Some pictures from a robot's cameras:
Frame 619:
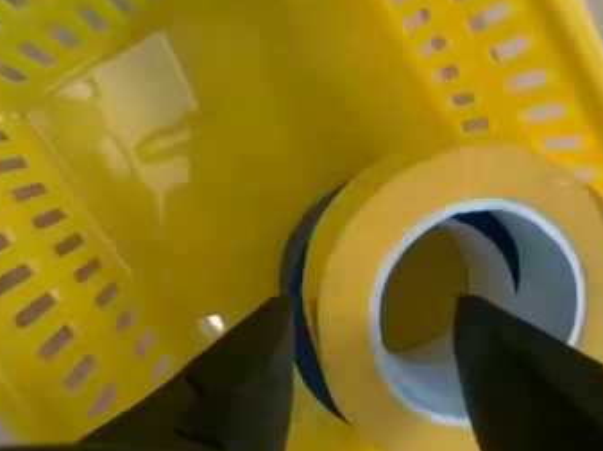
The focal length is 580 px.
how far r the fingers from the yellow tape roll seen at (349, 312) 1.2 cm away.
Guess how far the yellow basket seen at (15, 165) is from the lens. I'd say 12.5 cm.
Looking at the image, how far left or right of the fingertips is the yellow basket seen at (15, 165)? 7.9 cm to the left, more or less.
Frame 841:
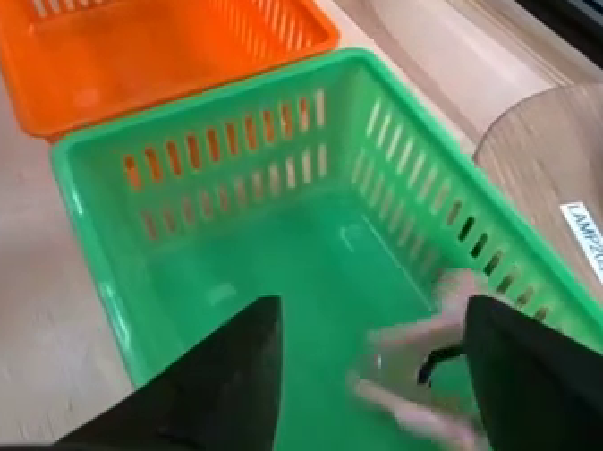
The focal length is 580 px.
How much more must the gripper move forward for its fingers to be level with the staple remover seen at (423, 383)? Approx. 5.8 cm.
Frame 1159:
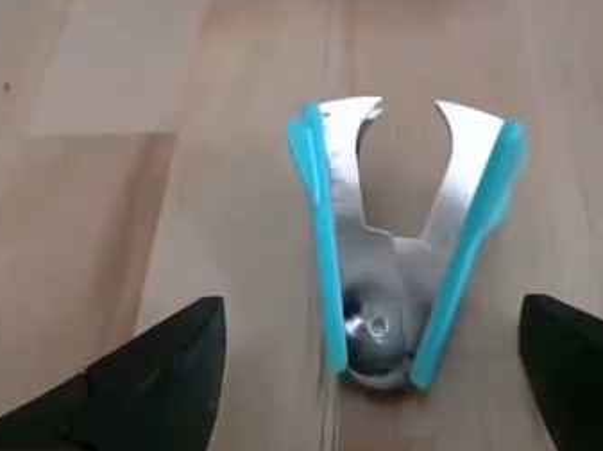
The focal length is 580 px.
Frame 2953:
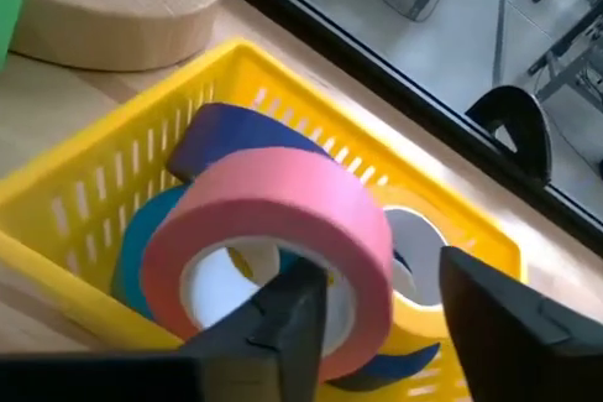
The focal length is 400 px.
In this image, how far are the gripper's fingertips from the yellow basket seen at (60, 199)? The fingertips are 8.9 cm from the yellow basket seen at (60, 199).
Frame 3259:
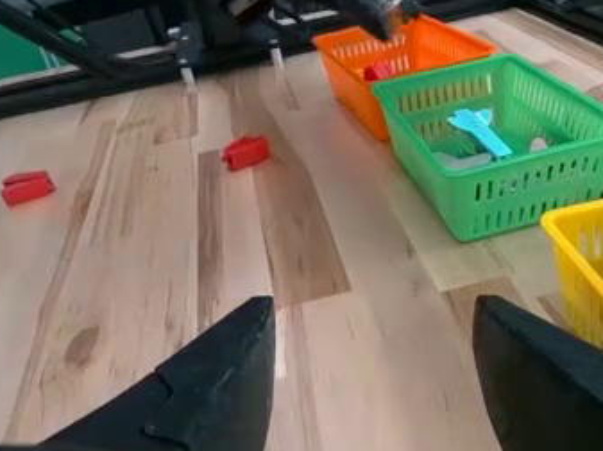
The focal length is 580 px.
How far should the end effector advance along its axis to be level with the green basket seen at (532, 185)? Around 21.3 cm forward.
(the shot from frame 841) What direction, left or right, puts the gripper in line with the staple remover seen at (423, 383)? Right, that's it.
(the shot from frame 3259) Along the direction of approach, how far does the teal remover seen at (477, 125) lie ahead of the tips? About 28.0 cm.
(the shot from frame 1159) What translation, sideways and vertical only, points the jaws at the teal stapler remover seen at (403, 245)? I'd say 0.4 cm to the right and 1.1 cm up.
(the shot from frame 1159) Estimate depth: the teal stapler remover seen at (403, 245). 11.2 cm from the camera.
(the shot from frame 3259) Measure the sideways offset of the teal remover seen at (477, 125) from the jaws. It comes to 8.5 cm to the right.
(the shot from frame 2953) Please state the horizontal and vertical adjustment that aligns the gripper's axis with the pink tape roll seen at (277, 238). Slide 2.7 cm to the left and 1.5 cm up.
